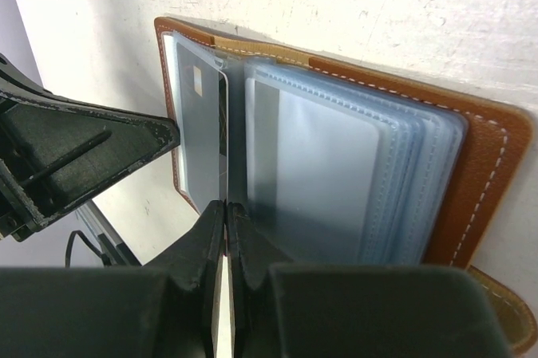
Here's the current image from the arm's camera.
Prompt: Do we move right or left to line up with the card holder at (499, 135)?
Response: The answer is right.

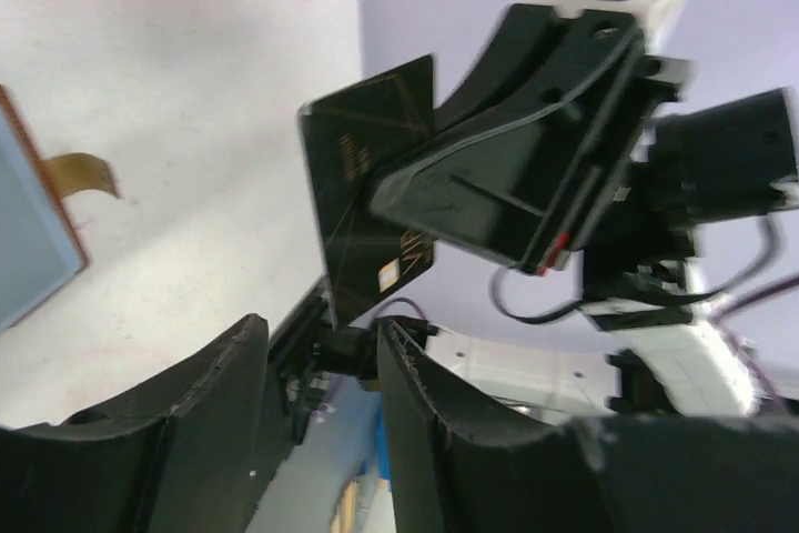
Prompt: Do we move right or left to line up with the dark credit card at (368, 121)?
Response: The answer is right.

